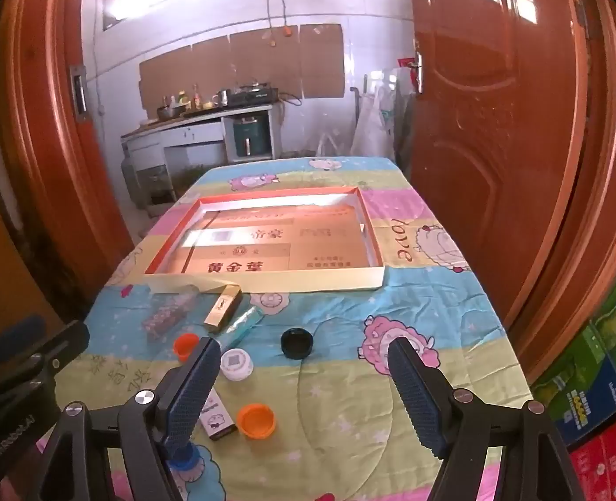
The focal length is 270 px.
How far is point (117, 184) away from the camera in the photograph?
91.17 inches

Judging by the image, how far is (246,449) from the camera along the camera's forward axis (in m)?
0.166

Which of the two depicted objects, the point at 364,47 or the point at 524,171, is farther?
the point at 364,47

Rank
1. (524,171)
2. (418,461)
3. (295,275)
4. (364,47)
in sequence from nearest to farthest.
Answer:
(418,461), (295,275), (524,171), (364,47)

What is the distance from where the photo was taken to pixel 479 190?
64.0 cm

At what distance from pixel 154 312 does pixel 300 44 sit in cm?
221.8

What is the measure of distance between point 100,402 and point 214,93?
2.344m

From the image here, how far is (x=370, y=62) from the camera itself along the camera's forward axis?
1.764 metres

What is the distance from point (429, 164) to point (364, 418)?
1.012m

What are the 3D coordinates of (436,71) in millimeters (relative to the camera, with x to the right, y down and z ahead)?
(458, -653, 740)

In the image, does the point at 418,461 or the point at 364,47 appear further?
the point at 364,47

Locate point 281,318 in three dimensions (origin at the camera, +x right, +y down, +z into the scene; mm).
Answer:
(-28, 72, 280)

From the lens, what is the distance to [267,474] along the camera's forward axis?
0.489 feet

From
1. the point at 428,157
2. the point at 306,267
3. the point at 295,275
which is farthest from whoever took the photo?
the point at 428,157

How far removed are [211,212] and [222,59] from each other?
79.67 inches

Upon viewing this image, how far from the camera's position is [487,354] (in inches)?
8.57

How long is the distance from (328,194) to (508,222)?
1.470 ft

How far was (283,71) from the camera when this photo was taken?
183.0cm

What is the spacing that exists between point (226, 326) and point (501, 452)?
0.296m

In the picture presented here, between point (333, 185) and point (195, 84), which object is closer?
point (333, 185)

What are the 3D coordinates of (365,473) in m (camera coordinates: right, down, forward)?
(0.043, 0.162, 0.145)

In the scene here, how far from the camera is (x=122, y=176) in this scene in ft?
7.450

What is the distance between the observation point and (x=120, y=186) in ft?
7.642
